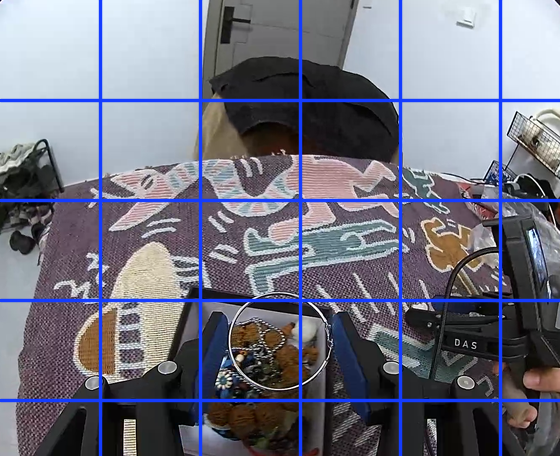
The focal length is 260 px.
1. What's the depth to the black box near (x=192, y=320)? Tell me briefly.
17.2 centimeters or so.
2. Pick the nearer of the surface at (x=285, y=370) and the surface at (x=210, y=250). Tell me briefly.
Closer: the surface at (x=285, y=370)
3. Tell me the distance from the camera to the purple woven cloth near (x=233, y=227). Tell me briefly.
About 30.6 centimeters.
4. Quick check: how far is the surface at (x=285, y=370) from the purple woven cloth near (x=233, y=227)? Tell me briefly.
Just about 18.7 centimeters.
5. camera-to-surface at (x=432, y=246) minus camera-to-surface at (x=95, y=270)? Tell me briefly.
The surface at (x=432, y=246) is 11.8 centimeters farther back.
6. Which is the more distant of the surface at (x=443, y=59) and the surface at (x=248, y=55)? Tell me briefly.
The surface at (x=248, y=55) sits farther back.
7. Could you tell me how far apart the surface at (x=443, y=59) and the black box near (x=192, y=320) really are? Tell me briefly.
They're about 127.4 centimeters apart.
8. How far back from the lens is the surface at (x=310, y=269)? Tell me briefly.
The camera is 27.6 centimeters from the surface at (x=310, y=269).
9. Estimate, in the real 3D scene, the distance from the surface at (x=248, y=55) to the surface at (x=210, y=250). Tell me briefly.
My estimate is 141.3 centimeters.
